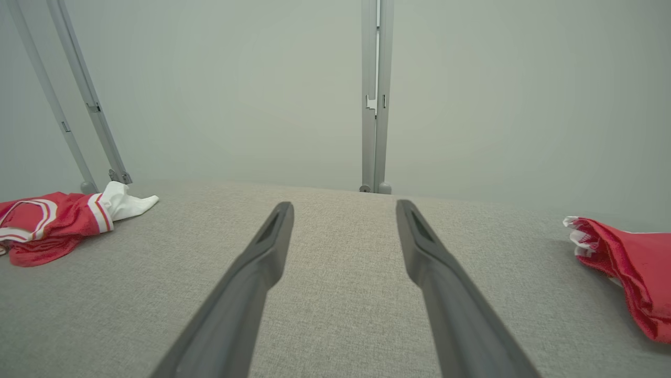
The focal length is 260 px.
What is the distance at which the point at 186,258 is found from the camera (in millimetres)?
320

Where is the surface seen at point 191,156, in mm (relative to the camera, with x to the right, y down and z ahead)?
(-514, -117, 925)

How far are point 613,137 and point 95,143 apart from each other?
1.624 m

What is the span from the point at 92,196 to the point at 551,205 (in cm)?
103.8

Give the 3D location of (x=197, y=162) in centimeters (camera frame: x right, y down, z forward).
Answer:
(-49.4, -9.4, 93.0)

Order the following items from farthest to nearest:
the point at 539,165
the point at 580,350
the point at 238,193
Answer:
1. the point at 539,165
2. the point at 238,193
3. the point at 580,350

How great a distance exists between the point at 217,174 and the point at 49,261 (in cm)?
61.9

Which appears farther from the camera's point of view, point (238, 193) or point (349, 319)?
point (238, 193)

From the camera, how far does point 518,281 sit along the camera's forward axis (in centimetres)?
26.7

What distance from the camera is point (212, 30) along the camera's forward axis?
722 mm

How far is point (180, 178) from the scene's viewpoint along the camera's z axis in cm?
98.0

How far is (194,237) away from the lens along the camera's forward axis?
35.8 centimetres

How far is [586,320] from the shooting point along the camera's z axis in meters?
0.223

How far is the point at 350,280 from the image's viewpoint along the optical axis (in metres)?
0.275

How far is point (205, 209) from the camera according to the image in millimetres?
433

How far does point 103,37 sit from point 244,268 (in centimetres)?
116.2

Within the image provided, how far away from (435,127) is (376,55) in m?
0.243

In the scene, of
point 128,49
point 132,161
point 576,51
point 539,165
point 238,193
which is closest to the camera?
point 238,193

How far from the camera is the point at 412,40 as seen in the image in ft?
2.048

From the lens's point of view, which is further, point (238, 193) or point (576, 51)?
point (576, 51)

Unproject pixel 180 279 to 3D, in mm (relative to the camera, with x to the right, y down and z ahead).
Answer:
(-174, 102, 288)

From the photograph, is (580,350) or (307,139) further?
(307,139)

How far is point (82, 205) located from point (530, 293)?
0.566m
